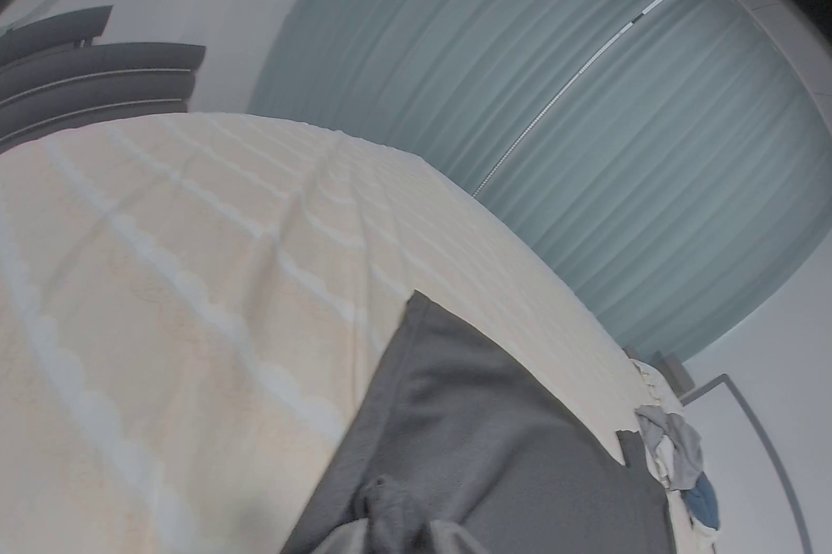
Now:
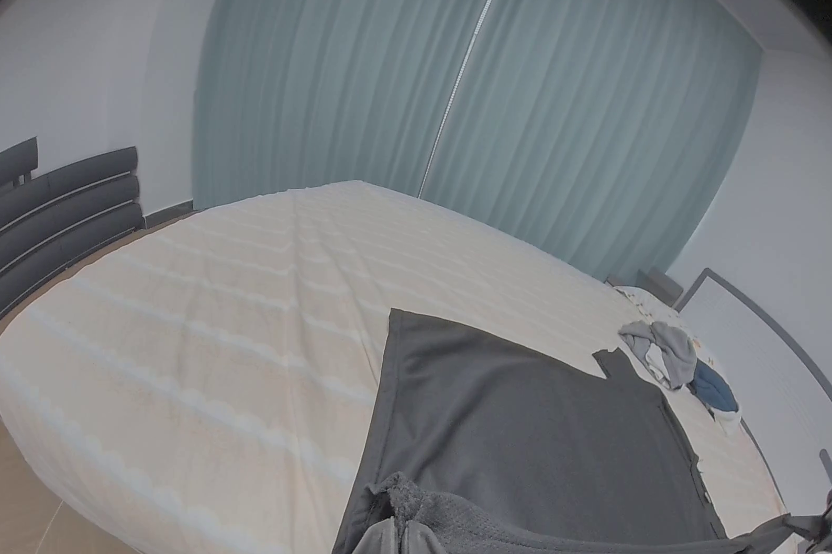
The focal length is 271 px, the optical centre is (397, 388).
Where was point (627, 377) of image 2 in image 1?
[641, 469]
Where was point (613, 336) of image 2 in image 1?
[631, 415]
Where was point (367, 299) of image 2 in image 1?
[384, 268]
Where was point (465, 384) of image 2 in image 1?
[488, 444]
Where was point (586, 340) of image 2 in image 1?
[610, 412]
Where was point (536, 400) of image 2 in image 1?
[565, 487]
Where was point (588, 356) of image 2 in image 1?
[612, 432]
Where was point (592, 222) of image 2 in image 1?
[632, 288]
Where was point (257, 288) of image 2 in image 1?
[238, 200]
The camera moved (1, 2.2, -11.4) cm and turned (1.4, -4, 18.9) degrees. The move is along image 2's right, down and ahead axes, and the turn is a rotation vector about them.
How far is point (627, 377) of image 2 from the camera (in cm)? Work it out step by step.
Match in image 1: (641, 469)
Lens distortion: too large to triangulate
Depth by eye ≈ 44.1 cm
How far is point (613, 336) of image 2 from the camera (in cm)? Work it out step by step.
Match in image 1: (631, 415)
Lens distortion: too large to triangulate
Depth by eye ≈ 60.4 cm
